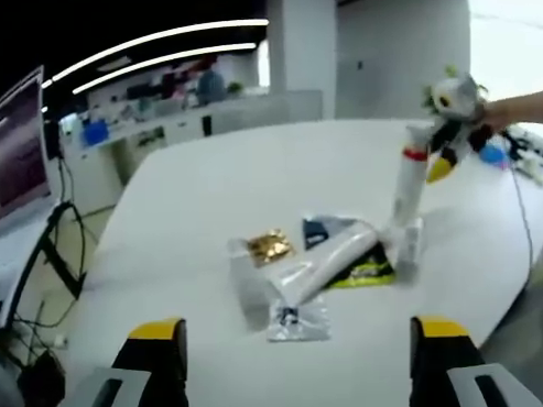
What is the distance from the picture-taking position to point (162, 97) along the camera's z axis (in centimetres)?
435.3

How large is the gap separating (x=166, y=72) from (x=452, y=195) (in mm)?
5429

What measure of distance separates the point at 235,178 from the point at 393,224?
15.18 inches

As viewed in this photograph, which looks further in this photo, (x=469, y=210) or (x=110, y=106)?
(x=110, y=106)

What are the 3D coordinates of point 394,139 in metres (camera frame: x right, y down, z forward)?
(0.511, -0.281, 0.861)

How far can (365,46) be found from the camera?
246.0 centimetres

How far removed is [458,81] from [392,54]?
2.744 metres

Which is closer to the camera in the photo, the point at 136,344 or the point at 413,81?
the point at 136,344

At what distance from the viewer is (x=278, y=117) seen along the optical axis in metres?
1.938

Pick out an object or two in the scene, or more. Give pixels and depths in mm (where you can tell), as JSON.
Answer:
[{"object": "red band", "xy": [415, 154]}, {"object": "white tube", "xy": [328, 261], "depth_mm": 277}, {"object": "gold sachet", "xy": [271, 246], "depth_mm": 344}, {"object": "white table", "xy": [246, 171], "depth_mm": 623}, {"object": "clear packet", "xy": [299, 320]}, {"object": "computer monitor", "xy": [10, 155]}]

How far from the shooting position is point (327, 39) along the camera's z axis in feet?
7.535

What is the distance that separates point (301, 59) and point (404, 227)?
8.805 feet

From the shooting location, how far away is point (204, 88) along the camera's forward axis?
3538 mm

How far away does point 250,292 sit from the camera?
0.788ft

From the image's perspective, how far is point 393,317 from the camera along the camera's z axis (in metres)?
0.213

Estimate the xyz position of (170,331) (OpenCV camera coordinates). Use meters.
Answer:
(-0.046, 0.055, 0.085)

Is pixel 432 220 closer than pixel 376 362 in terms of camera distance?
No

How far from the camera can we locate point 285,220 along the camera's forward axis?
403mm
